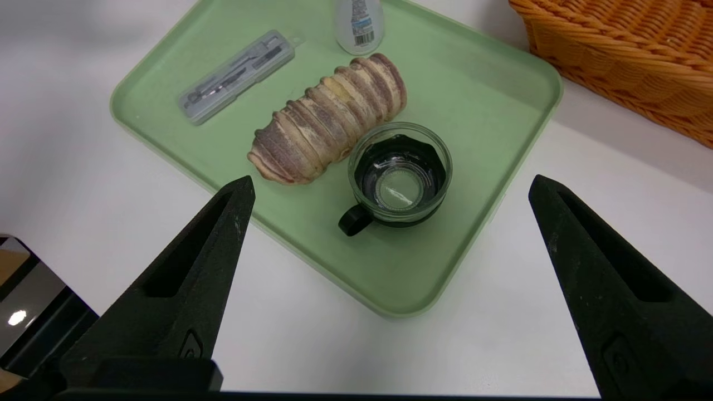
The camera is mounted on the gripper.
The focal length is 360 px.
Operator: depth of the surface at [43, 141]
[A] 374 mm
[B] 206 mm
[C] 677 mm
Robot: A
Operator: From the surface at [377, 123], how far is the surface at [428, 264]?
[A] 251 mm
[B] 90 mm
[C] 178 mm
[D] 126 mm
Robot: D
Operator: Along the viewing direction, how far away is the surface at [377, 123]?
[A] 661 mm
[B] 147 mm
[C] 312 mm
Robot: C
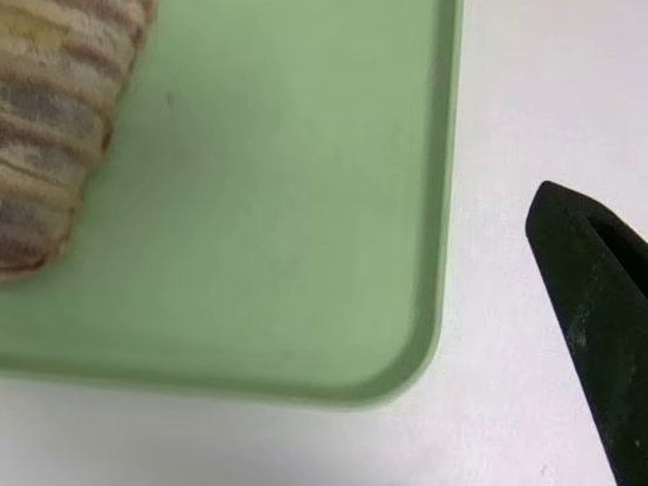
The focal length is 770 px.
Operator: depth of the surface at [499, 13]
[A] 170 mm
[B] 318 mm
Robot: B
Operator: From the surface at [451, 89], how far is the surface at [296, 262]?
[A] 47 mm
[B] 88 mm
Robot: B
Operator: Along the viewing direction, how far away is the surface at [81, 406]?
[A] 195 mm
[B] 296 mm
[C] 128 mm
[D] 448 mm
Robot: B
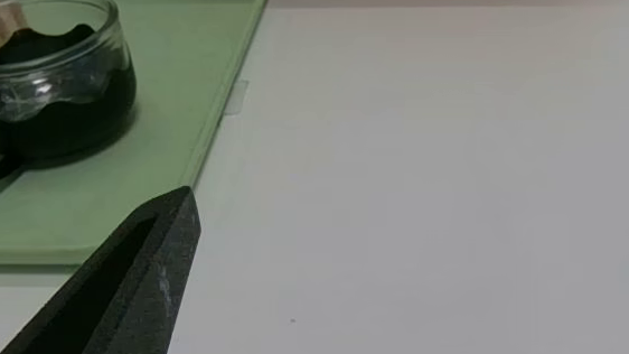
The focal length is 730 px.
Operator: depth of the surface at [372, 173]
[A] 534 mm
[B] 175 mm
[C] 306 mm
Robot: C
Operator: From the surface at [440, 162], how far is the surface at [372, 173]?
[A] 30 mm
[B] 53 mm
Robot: A
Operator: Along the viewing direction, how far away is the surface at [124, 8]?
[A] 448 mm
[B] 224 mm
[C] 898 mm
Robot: A
